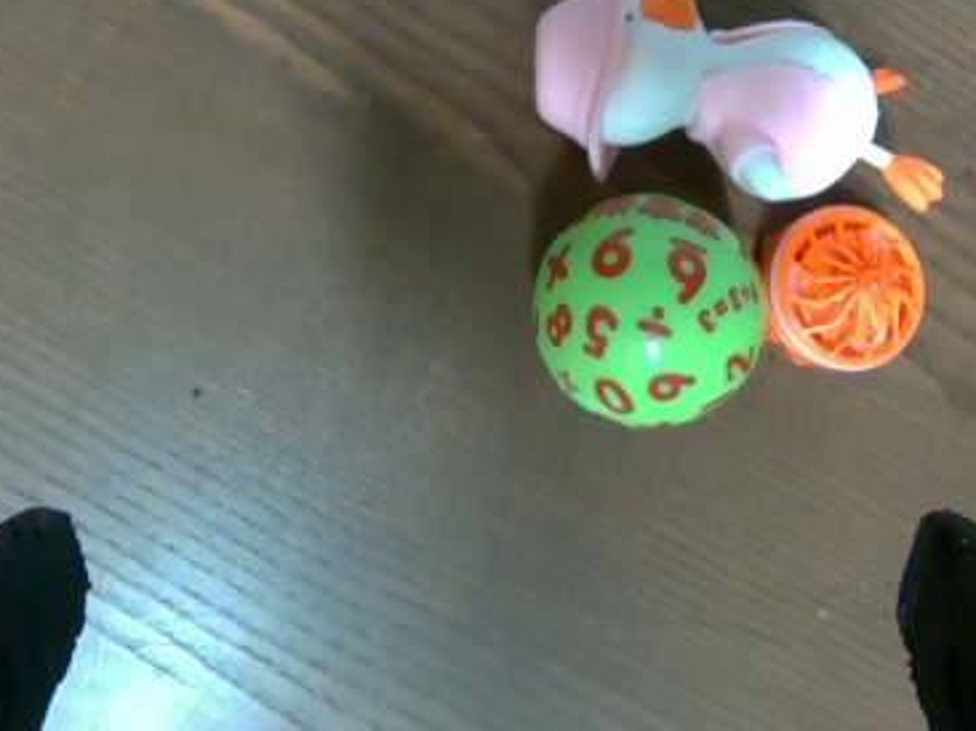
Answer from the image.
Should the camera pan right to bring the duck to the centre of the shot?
yes
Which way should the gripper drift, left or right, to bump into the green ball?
right
